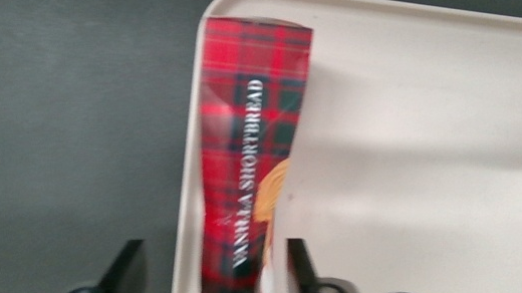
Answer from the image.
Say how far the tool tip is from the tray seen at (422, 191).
Around 16.1 cm, I'd say.

